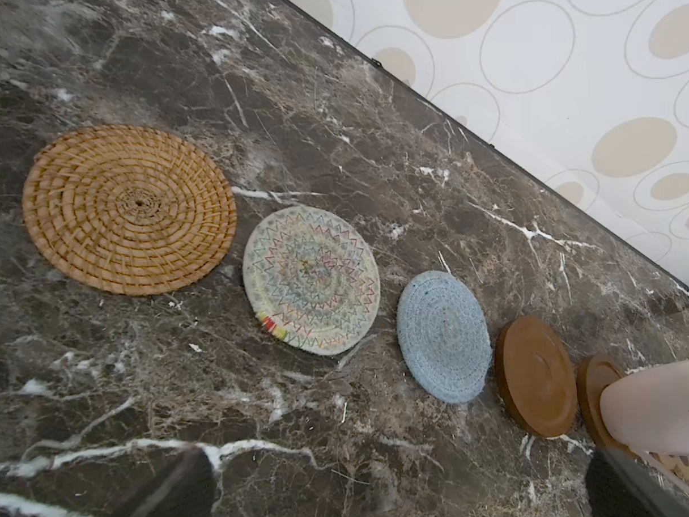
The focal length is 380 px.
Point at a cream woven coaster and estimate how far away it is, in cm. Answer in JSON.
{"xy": [311, 280], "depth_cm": 27.7}
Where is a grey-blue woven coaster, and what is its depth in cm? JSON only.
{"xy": [443, 337], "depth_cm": 33.0}
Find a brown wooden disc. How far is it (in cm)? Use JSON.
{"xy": [539, 378], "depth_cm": 38.1}
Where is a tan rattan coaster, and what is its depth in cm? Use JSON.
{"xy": [130, 209], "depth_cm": 22.8}
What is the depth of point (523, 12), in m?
0.410
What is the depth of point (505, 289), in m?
0.414
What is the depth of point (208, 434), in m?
0.214
